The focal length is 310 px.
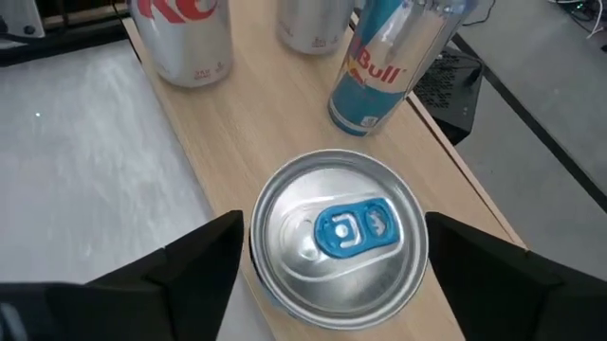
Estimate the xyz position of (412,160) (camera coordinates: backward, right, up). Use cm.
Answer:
(-26.5, 8.8, 0.9)

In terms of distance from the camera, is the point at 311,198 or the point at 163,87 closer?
the point at 311,198

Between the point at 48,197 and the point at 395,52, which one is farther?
the point at 48,197

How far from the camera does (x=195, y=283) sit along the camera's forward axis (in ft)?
0.233

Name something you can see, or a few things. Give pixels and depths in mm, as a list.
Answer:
- shelf (232, 123): 253 mm
- can (338, 235): 117 mm

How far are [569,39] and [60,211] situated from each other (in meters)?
2.677

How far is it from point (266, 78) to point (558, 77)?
2175 mm

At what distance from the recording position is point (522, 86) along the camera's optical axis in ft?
5.601

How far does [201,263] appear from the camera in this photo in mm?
73

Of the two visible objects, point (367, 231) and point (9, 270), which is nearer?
point (367, 231)

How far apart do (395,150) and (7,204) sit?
31.8cm

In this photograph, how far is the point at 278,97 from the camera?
0.886 feet

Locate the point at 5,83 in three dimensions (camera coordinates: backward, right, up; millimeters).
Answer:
(-287, -284, 81)

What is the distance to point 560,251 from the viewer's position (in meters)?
1.294

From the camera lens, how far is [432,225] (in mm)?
102

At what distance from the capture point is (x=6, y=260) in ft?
0.751

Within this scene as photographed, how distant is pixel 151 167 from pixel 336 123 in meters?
0.168

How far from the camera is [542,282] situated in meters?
0.061
